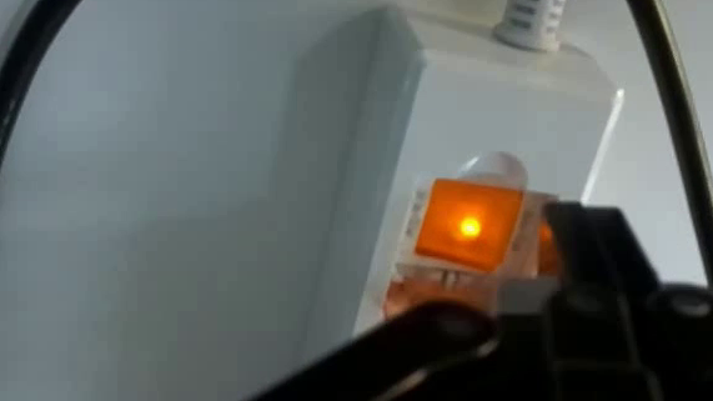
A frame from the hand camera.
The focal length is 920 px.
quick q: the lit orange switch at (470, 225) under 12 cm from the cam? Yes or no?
no
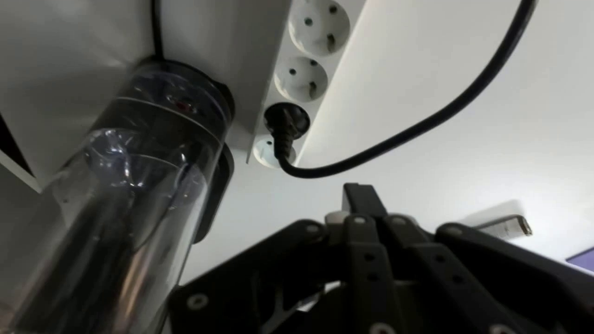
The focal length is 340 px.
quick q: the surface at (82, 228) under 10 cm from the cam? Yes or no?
no
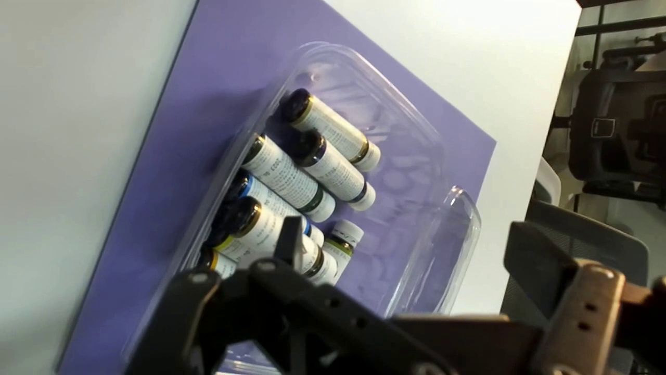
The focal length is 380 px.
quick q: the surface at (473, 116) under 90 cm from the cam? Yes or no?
yes
